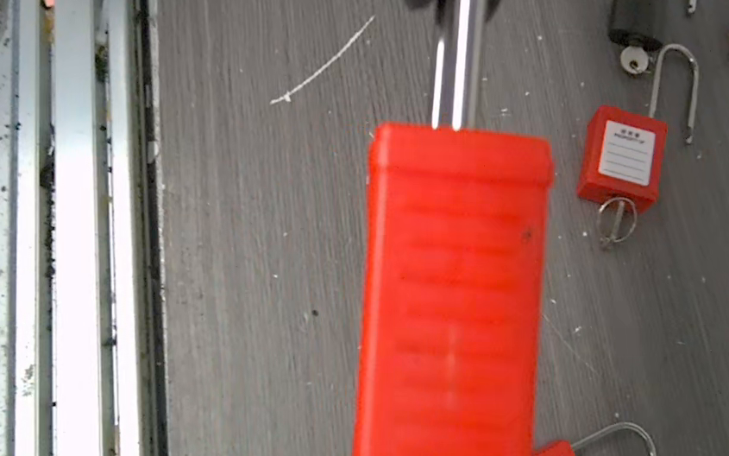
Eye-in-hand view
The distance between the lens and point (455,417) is 6.3 centimeters.
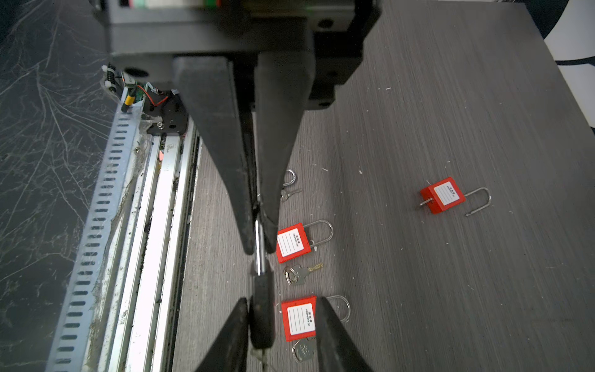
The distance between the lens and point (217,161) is 8.3 centimeters.
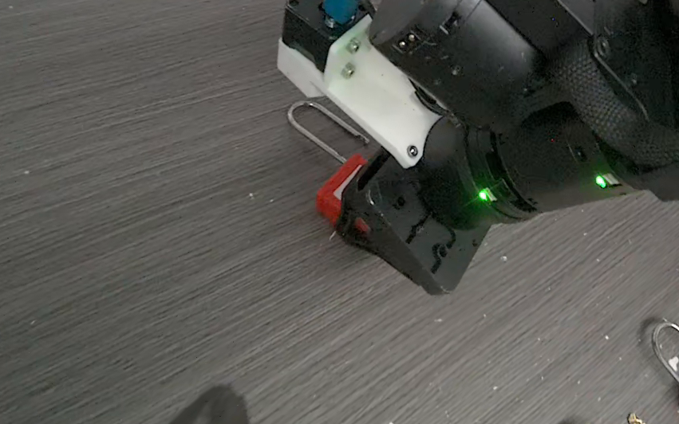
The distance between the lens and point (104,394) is 32.2 centimeters.
